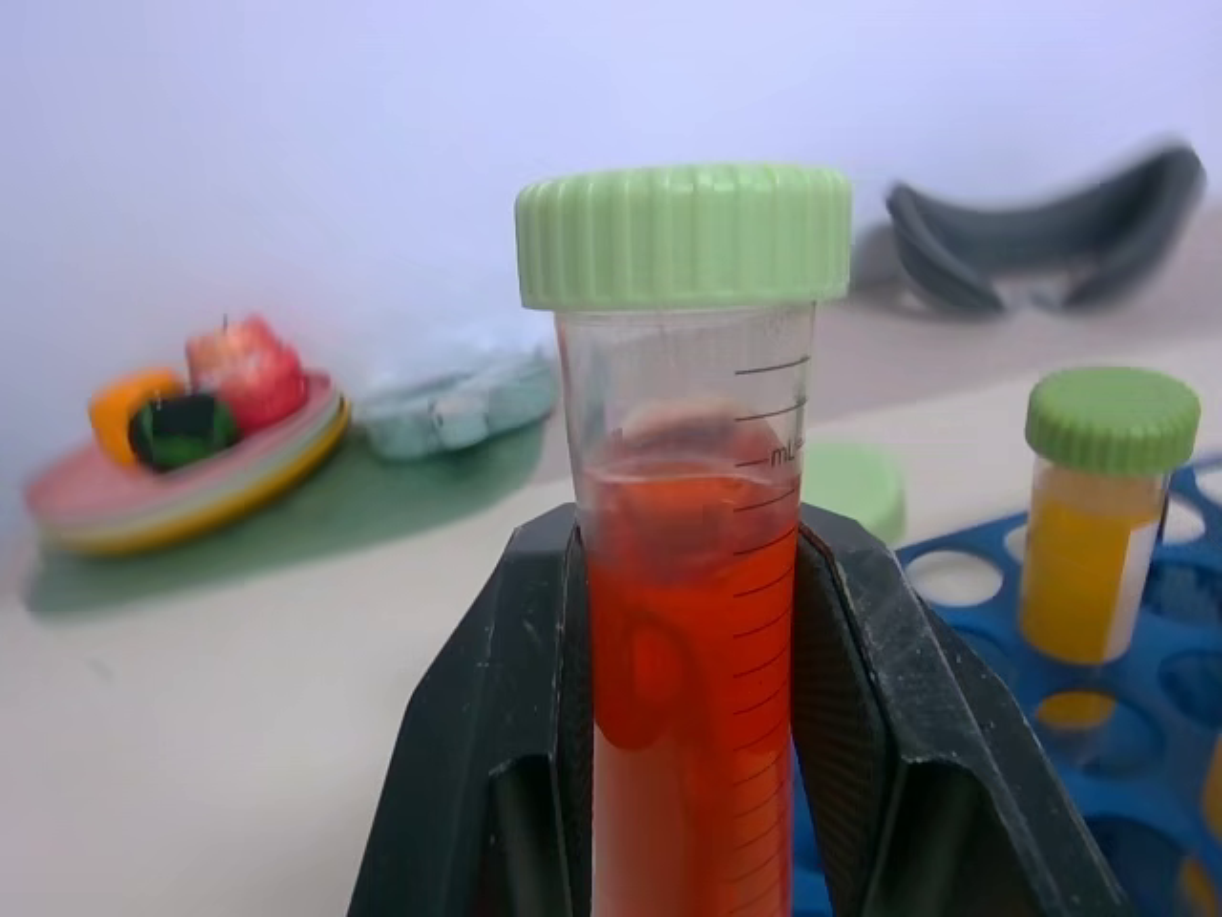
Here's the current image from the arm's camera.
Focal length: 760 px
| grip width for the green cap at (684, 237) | 1 cm |
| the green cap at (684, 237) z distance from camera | 6 cm |
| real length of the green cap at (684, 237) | 3 cm |
